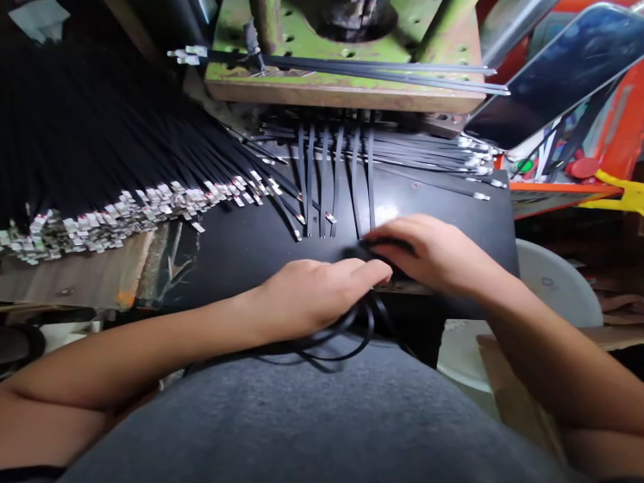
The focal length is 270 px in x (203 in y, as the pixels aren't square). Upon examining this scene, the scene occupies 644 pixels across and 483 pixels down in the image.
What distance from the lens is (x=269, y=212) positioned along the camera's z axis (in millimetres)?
330

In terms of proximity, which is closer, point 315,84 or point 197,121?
point 315,84

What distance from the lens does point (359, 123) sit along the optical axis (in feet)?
1.131

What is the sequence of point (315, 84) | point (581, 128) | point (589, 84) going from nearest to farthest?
point (315, 84) → point (589, 84) → point (581, 128)

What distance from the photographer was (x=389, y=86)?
0.802 ft

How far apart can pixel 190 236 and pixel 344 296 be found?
0.710 ft

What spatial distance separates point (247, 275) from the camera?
313mm

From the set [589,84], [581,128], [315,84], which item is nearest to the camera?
[315,84]

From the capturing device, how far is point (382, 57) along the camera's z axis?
0.252 m

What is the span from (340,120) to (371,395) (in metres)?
0.378

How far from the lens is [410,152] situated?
371mm

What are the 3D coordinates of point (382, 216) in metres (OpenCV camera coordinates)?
(0.076, -0.043, 0.348)

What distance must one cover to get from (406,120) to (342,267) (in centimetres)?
29.2

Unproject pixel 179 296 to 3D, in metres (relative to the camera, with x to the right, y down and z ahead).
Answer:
(-0.165, 0.084, 0.303)

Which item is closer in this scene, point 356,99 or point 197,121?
point 356,99

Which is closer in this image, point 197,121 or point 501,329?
point 501,329

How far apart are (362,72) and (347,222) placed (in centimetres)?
20.0

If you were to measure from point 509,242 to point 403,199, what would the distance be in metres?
0.148

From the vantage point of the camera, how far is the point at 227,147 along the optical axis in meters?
0.327

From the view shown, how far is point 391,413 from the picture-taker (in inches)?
7.31

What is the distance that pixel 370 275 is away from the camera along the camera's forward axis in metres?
0.225

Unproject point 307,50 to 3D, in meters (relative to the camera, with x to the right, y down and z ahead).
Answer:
(-0.014, -0.242, 0.246)

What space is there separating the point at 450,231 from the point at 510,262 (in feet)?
0.537
